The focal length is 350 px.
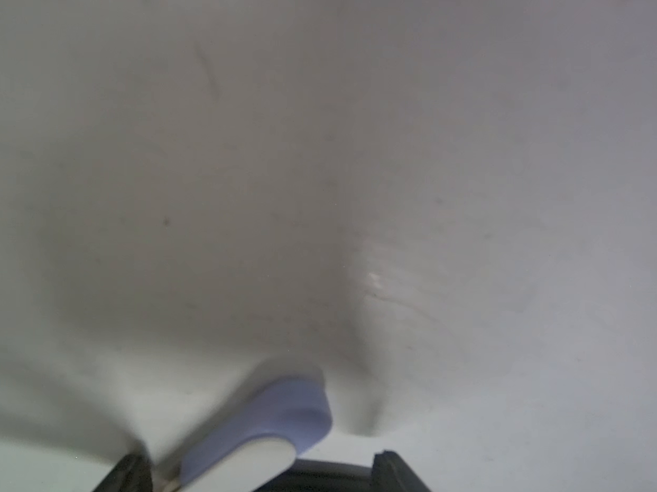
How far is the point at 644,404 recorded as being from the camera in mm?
123

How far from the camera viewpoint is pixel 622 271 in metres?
0.086

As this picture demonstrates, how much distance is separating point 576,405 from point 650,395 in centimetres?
2.3

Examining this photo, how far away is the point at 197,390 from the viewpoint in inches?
2.99

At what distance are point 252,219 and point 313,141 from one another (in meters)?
0.015

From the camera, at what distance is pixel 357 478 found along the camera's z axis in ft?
0.362

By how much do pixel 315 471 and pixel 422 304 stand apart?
0.204ft

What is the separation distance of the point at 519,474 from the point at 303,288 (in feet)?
0.394

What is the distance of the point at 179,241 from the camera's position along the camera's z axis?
0.056m

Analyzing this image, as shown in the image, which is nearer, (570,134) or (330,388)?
(570,134)

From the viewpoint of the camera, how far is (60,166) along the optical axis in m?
0.045

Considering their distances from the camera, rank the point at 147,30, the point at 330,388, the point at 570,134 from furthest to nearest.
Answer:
the point at 330,388 → the point at 570,134 → the point at 147,30

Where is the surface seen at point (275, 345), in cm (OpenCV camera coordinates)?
(-1.2, 2.0, 7.4)

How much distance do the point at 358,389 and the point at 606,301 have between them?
5.8cm

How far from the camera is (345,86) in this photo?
5.1 centimetres

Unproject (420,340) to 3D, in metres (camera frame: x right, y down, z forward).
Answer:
(0.020, 0.020, 0.084)

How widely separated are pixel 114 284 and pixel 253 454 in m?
0.051

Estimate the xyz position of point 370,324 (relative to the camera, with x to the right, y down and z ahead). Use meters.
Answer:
(0.008, 0.016, 0.078)

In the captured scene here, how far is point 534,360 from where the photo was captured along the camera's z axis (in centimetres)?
9.8

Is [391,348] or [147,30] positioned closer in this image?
[147,30]

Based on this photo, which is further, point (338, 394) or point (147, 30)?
point (338, 394)

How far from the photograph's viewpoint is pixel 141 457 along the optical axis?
0.082m

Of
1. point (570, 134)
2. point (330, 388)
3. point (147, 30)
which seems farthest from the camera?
point (330, 388)
